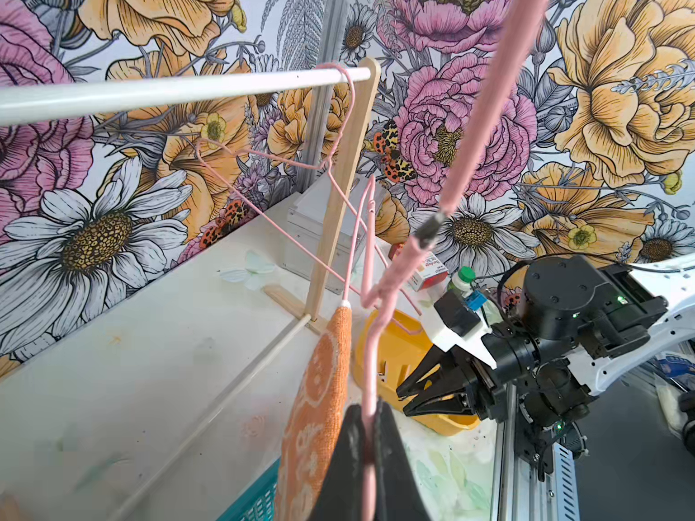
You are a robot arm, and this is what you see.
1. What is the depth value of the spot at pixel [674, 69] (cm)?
48.8
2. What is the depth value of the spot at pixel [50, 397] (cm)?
46.7
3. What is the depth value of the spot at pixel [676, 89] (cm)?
49.9
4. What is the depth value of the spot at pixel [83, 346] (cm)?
52.1
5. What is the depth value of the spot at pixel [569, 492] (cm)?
52.2
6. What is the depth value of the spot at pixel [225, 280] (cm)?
67.1
